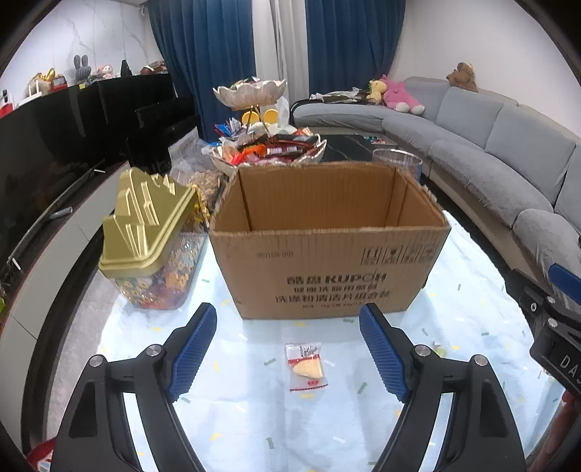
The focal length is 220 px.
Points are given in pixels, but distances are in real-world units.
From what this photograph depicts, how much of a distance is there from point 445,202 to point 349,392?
1.395m

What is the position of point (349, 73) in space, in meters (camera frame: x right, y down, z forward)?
(0.721, -2.023, 1.956)

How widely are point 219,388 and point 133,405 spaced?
133 mm

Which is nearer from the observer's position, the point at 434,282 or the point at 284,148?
the point at 434,282

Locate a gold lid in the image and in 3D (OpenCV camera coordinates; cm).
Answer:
[149,236], at (-18.4, -1.4, 25.5)

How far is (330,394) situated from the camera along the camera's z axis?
20.8cm

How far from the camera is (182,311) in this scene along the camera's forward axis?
0.990 ft

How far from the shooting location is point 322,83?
2.050 metres

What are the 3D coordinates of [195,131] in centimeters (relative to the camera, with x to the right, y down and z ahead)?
(-26.2, -32.7, 53.7)

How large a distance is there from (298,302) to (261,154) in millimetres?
355

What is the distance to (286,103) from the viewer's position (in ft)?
2.219

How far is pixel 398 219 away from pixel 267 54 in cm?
251.2

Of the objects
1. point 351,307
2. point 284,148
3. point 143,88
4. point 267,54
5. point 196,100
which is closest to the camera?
point 351,307

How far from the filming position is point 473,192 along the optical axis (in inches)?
29.40

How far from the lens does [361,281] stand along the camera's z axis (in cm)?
22.4

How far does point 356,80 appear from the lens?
2002mm

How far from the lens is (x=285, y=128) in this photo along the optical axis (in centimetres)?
73.5

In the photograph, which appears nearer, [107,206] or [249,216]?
[249,216]
